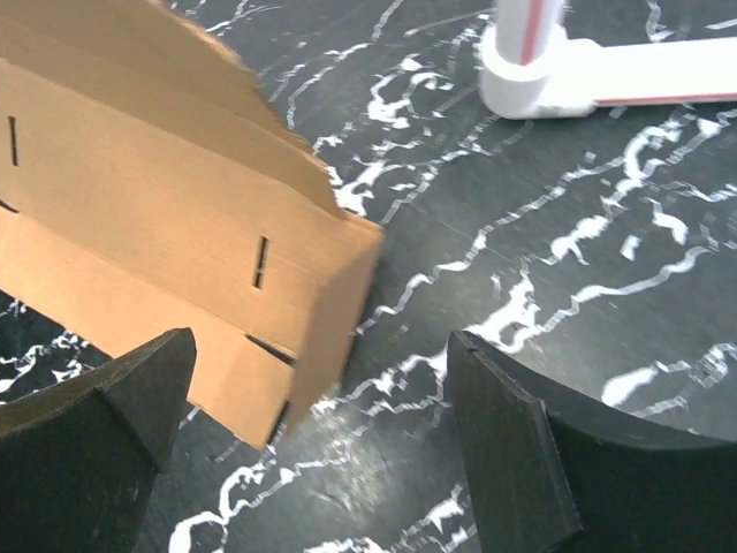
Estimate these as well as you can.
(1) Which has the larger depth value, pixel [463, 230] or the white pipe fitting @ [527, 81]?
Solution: Pixel [463, 230].
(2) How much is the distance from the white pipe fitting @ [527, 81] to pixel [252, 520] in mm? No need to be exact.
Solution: 245 millimetres.
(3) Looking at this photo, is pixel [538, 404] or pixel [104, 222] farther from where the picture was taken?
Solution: Pixel [104, 222].
